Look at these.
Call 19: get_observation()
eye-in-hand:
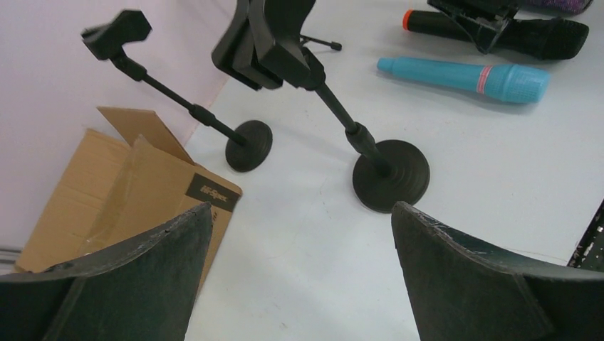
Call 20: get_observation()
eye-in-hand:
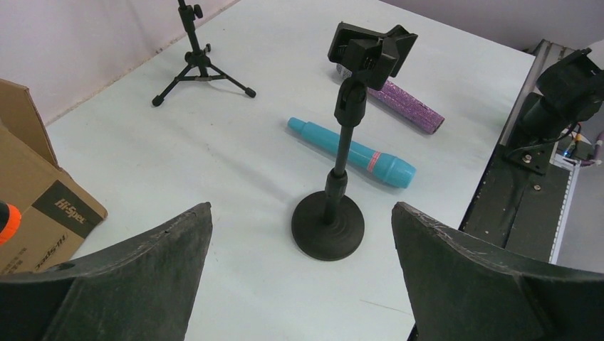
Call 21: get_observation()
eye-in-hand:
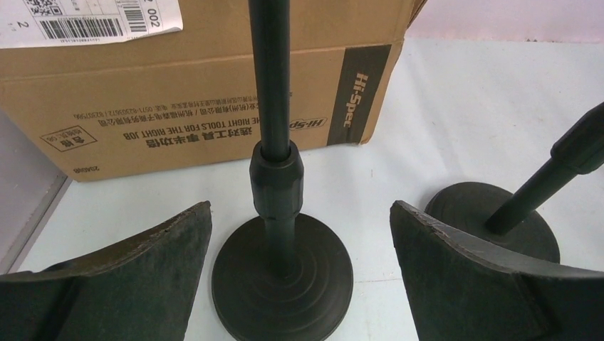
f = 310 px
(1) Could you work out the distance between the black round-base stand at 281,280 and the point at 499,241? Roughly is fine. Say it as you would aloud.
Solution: seven inches
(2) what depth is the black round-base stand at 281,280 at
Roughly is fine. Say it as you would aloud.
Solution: nine inches
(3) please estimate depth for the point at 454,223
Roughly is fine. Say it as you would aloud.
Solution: ten inches
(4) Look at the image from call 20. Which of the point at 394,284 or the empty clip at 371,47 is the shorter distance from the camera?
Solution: the empty clip at 371,47
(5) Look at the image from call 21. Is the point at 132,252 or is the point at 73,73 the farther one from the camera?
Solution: the point at 73,73
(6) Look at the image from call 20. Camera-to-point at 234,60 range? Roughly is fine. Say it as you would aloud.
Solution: twenty-seven inches
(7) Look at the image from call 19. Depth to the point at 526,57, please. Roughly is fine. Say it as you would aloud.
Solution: sixteen inches
